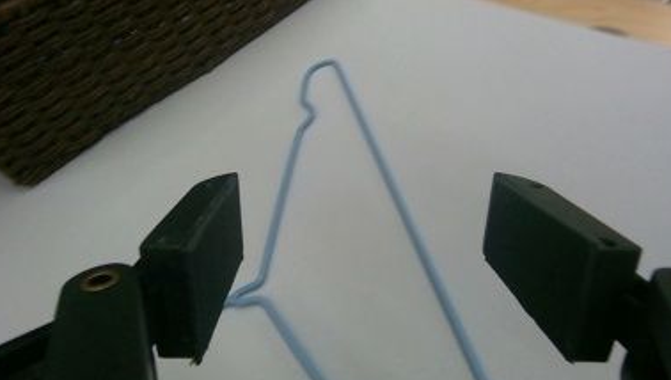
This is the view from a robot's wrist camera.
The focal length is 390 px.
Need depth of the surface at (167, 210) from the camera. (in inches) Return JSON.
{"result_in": 11.0}
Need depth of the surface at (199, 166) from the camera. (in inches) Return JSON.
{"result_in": 11.9}
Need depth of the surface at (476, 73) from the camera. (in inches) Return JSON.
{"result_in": 12.4}
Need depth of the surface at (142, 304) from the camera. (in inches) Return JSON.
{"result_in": 2.4}
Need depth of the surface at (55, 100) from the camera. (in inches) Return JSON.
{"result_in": 11.5}
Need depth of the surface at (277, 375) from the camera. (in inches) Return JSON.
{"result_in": 8.0}
